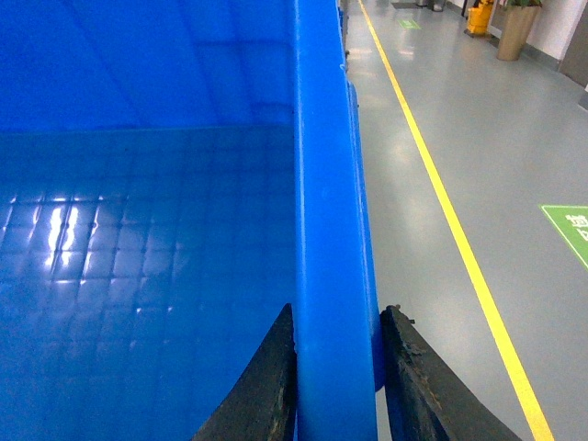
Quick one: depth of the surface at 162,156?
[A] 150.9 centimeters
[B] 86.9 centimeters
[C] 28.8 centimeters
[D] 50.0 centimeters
C
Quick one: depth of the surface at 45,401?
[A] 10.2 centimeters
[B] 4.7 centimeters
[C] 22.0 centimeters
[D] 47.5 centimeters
C
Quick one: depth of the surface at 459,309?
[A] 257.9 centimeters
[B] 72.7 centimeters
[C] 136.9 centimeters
C
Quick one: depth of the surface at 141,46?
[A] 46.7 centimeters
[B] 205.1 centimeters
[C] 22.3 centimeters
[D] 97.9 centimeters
C
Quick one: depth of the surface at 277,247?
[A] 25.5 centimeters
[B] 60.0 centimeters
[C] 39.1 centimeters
A
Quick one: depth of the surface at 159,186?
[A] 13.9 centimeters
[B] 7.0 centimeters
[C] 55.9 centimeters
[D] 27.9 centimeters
D
